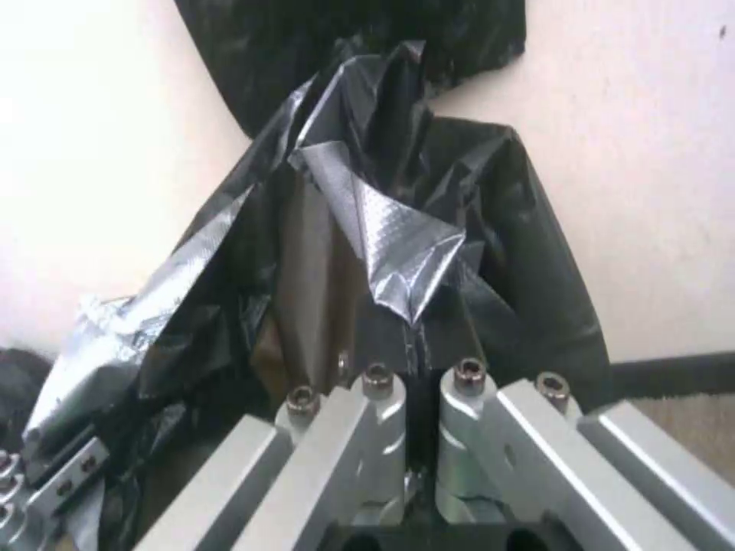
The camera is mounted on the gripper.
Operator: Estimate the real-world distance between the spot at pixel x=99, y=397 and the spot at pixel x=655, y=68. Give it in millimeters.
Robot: 460 millimetres
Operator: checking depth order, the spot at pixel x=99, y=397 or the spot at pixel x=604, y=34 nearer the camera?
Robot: the spot at pixel x=99, y=397
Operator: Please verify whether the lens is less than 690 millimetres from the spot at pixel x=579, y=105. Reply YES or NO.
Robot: YES
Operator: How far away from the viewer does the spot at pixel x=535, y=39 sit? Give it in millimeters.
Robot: 338 millimetres
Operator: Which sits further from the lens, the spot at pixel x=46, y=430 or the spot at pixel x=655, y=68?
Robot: the spot at pixel x=655, y=68
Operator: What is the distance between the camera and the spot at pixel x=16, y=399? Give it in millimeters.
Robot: 517 millimetres
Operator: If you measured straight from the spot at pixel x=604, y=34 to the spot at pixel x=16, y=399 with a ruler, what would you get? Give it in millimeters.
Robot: 786 millimetres
